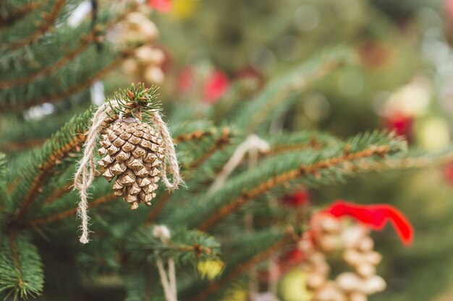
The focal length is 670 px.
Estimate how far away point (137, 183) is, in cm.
41.2
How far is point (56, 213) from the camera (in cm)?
49.5
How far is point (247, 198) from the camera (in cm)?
55.2
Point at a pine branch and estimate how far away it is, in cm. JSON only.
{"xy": [284, 173], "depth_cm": 54.2}
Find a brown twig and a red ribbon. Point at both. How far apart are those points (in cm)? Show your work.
Brown twig: pixel (288, 177), depth ≈ 54.1 cm
Red ribbon: pixel (375, 217), depth ≈ 56.5 cm
Difference across the image ≈ 8.3 cm
Depth difference = 56.5 - 54.1 = 2.4 cm
Total distance = √(difference across the image² + depth difference²) = √(8.3² + 2.4²) = 8.6 cm
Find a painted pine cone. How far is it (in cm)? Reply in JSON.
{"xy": [132, 159], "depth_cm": 40.9}
